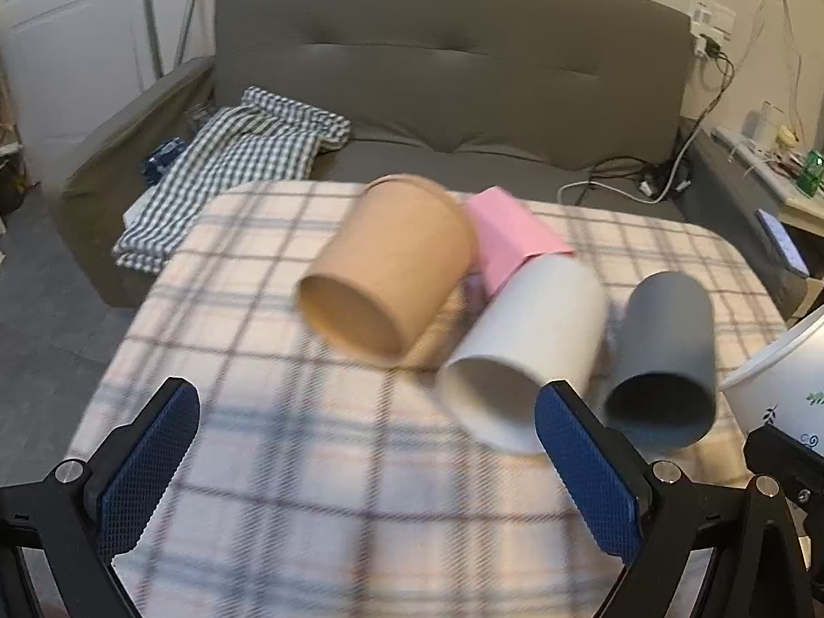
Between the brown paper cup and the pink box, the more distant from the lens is the pink box.
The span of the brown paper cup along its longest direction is 11.5 centimeters.
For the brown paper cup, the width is 7.0 centimeters.
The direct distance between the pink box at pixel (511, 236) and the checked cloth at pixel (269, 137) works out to 63.2 centimeters.
